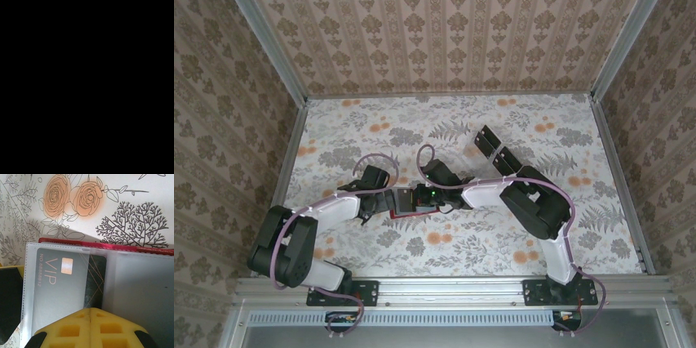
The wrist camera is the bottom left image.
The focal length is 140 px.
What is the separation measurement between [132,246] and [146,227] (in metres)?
0.01

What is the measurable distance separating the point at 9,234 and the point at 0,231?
1.34 inches

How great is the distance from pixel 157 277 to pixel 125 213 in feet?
0.14

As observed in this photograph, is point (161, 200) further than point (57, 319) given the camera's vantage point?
No

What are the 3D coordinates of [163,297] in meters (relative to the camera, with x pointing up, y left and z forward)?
(-0.019, -0.039, 0.072)

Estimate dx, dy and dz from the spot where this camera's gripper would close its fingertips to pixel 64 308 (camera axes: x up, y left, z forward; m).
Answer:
(0.001, 0.018, 0.010)

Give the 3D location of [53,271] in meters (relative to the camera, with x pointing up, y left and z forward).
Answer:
(-0.008, 0.025, 0.106)

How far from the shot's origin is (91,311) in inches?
3.28

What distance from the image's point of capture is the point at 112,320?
0.07 metres

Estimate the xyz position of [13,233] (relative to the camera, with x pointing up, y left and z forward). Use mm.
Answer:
(37, 101, 192)

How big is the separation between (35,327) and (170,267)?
108mm

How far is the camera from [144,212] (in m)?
0.08

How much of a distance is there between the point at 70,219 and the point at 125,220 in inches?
1.96

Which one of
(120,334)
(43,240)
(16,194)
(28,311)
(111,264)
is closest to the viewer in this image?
(120,334)

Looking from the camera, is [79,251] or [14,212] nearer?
[79,251]

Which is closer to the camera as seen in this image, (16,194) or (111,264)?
(111,264)

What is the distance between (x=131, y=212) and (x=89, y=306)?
6.5 centimetres

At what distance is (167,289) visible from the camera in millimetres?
70

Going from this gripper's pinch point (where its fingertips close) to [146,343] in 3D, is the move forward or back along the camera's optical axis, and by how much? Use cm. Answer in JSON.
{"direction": "back", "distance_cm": 3.9}

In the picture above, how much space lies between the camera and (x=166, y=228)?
73mm

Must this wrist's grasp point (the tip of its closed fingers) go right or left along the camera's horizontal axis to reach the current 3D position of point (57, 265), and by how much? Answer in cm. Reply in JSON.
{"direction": "left", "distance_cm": 2.4}

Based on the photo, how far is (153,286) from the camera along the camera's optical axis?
74mm

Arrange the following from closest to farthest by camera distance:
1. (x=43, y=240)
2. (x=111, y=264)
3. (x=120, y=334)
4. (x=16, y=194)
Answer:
(x=120, y=334)
(x=111, y=264)
(x=43, y=240)
(x=16, y=194)

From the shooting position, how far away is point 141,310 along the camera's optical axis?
0.08m

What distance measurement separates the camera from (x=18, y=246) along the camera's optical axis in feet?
0.59

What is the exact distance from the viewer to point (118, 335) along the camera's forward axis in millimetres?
60

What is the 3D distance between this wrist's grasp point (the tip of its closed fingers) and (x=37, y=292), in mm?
47
